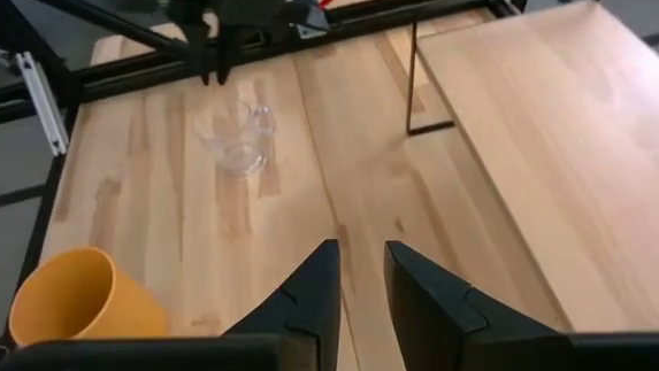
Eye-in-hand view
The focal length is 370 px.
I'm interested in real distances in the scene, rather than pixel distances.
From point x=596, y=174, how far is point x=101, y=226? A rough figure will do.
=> 551 millimeters
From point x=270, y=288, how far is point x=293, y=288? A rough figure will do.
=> 362 millimeters
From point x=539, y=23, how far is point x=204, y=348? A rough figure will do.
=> 456 millimeters
